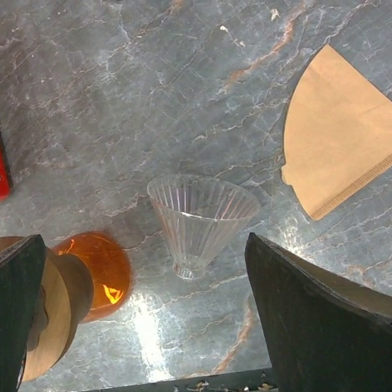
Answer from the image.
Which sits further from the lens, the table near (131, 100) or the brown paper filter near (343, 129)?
the table
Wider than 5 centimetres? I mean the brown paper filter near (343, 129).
yes
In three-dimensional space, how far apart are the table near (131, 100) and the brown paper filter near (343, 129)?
~20.4 centimetres
